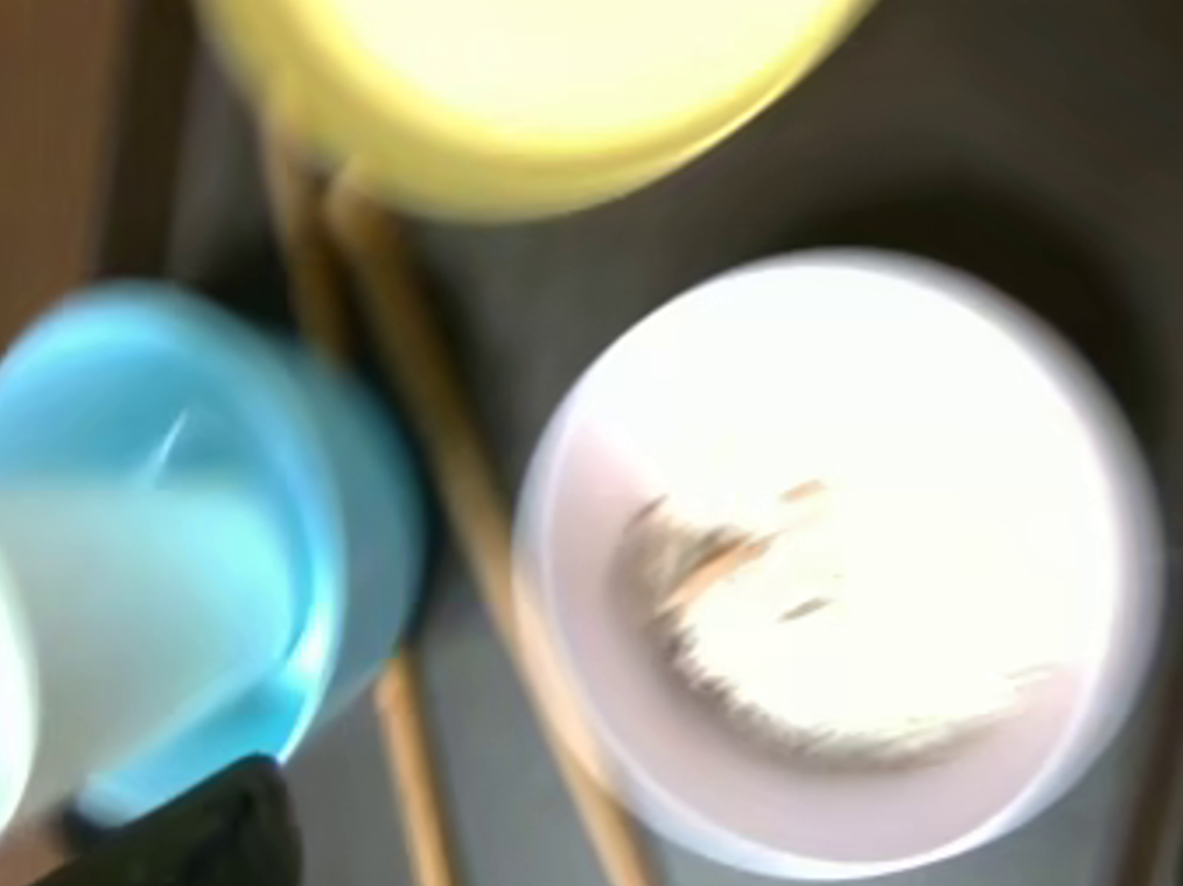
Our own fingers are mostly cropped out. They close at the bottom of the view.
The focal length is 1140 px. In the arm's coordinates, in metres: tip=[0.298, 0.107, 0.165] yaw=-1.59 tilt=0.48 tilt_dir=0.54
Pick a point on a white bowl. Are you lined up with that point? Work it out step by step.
White bowl: pixel (848, 365)
Going straight down, the gripper lands at: (919, 585)
Offset right in the image ≈ -0.015 m
Offset up in the image ≈ 0.048 m
Image right, in the arm's axes = (cos(yaw), sin(yaw)) = (cos(-1.59), sin(-1.59)) = (-0.019, -1.000)
Image up, in the arm's axes = (-sin(yaw), cos(yaw)) = (1.000, -0.019)
Move = offset right · image right + offset up · image up = -0.015 · (-0.019, -1.000) + 0.048 · (1.000, -0.019) = (0.048, 0.014) m
Target = tip + move = (0.298, 0.107) + (0.048, 0.014) = (0.346, 0.121) m
Length of the move = √(0.048² + 0.014²) = 0.050 m
Lined up (within 0.02 m)? 0.050 ≥ 0.02, so no
